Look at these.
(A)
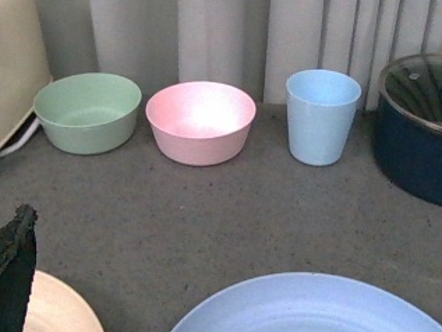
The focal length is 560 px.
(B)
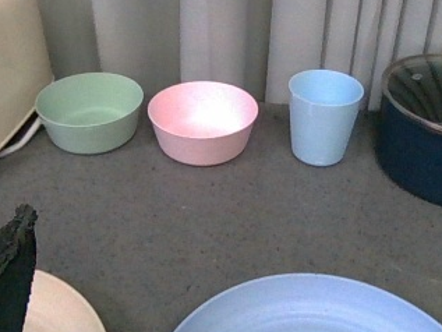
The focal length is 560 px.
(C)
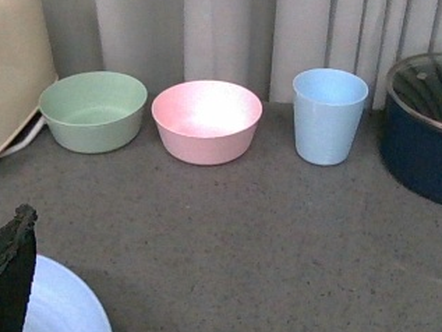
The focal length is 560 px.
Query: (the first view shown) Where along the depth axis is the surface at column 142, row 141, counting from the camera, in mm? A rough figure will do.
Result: 616 mm.
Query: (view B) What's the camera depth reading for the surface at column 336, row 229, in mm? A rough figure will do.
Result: 509 mm.
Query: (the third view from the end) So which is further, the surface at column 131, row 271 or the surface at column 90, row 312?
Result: The surface at column 131, row 271.
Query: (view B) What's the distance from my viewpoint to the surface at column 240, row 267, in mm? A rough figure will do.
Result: 472 mm.
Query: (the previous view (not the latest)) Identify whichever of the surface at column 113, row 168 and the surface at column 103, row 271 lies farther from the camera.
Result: The surface at column 113, row 168.
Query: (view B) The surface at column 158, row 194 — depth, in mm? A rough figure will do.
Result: 544 mm.
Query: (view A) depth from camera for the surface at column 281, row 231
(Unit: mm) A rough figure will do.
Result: 507 mm.
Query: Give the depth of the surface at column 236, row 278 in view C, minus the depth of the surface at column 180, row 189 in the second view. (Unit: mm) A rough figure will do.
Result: -96 mm.
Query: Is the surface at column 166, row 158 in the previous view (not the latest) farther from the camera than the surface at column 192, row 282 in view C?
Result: Yes.
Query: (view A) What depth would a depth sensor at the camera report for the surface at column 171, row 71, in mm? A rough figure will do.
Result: 710 mm.
